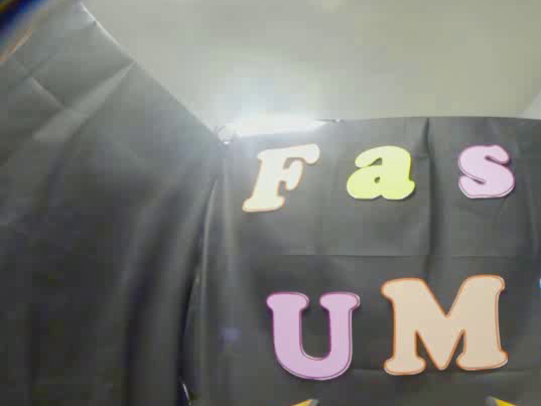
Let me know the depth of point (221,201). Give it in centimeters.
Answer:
Somewhere near 149.9 cm.
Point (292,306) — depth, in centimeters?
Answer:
About 106.3 cm from the camera.
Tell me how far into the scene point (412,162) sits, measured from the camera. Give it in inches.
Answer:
Looks like 45.9 in.
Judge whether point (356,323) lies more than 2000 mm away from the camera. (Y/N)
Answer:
N
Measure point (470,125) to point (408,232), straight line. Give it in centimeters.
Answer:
About 65.2 cm, straight-line.
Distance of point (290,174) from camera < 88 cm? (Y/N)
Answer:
N
